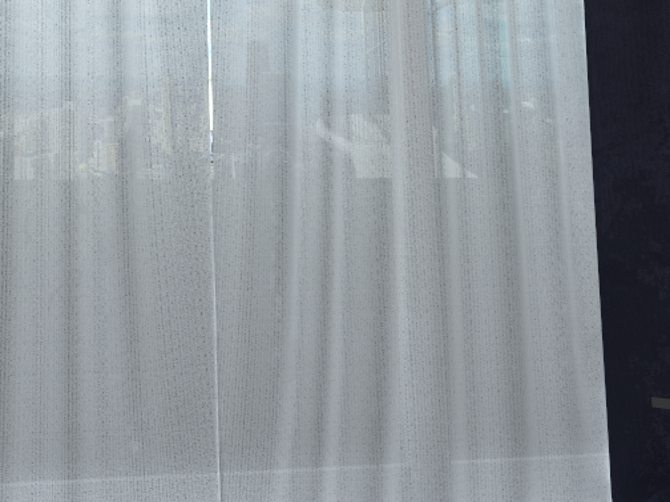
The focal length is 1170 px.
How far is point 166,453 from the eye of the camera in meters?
2.52

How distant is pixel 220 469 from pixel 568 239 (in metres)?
0.96

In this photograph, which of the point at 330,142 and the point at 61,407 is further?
the point at 330,142

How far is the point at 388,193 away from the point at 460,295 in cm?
30

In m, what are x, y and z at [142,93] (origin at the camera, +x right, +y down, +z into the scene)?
(-0.43, -0.35, 2.57)

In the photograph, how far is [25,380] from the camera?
246cm

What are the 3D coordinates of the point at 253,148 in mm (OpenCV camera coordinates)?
(-184, -231, 2628)

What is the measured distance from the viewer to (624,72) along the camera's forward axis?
281cm

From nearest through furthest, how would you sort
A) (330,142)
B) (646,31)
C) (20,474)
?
(20,474) → (330,142) → (646,31)

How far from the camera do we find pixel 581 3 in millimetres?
2798

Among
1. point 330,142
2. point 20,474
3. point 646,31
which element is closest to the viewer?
point 20,474

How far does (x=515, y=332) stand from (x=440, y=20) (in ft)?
2.41

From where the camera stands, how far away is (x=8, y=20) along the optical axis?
2447mm

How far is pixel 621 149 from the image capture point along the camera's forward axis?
9.18 feet

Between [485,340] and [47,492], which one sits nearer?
[47,492]

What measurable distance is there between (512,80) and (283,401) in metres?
0.93

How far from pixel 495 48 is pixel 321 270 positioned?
66cm

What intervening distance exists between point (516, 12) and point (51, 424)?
56.3 inches

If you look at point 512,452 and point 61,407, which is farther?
point 512,452

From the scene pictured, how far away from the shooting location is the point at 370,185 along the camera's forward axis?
2649mm

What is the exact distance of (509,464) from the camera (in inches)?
105

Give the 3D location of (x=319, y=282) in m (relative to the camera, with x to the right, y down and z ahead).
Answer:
(-0.03, 0.07, 2.61)

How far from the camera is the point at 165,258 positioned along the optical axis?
2.56 m
